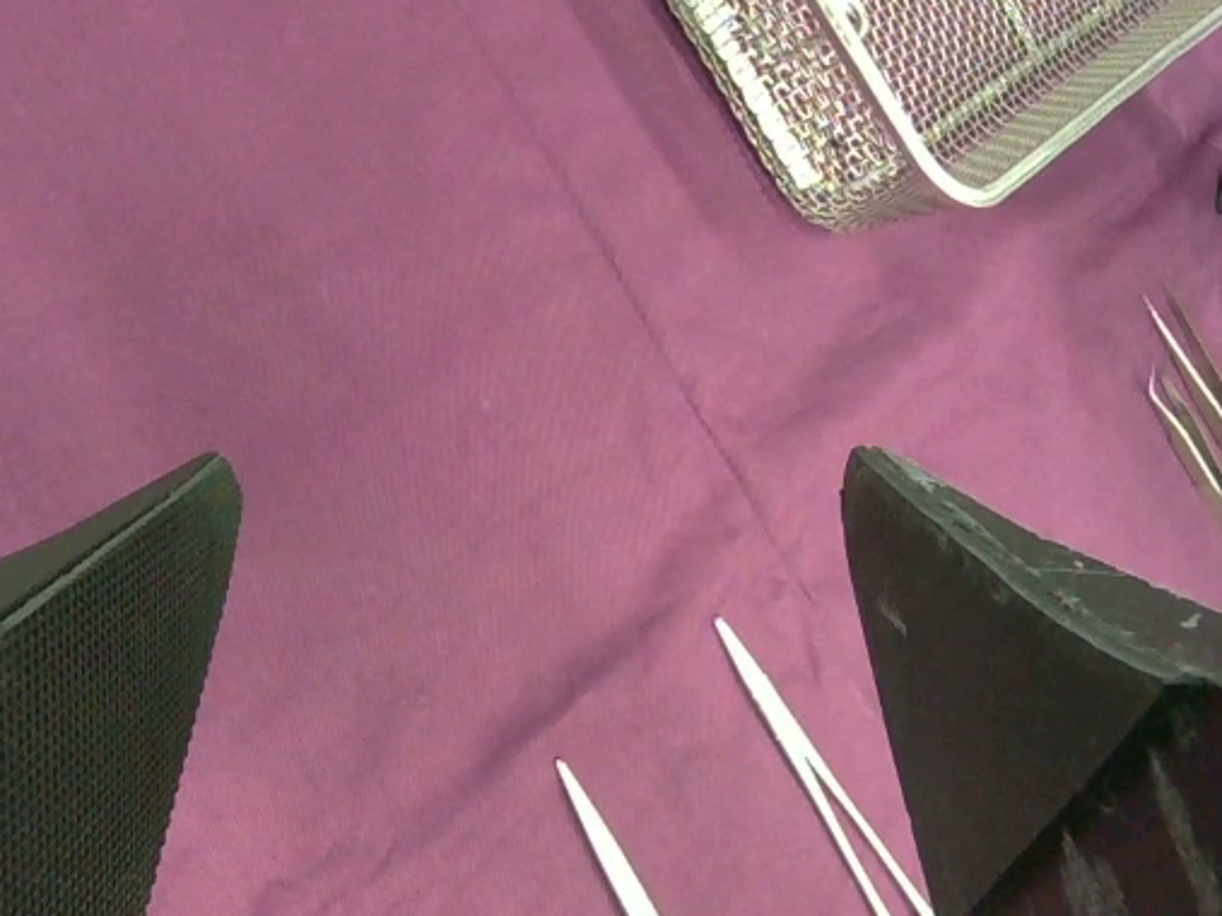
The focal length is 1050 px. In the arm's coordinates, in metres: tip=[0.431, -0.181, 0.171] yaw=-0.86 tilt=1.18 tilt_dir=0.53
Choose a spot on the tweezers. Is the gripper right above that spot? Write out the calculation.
Tweezers: pixel (818, 779)
Spot straight below the gripper: (322, 548)
Offset right in the picture ≈ 0.165 m
Offset up in the picture ≈ -0.068 m
Picture right, in the arm's axes = (cos(yaw), sin(yaw)) = (cos(-0.86), sin(-0.86)) = (0.652, -0.758)
Picture up, in the arm's axes = (-sin(yaw), cos(yaw)) = (0.758, 0.652)
Move = offset right × picture right + offset up × picture up = 0.165 × (0.652, -0.758) + (-0.068) × (0.758, 0.652) = (0.056, -0.169) m
Goal = tip + move = (0.431, -0.181) + (0.056, -0.169) = (0.487, -0.350) m
Length of the move = √(0.056² + (-0.169)²) = 0.178 m
Lined up (within 0.02 m)? 0.178 ≥ 0.02, so no
